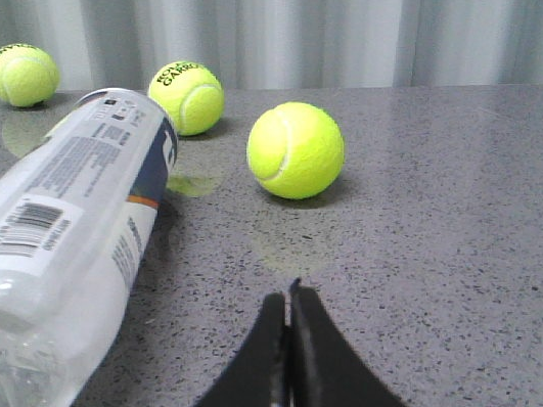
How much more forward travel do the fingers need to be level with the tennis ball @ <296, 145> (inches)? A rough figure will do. 8
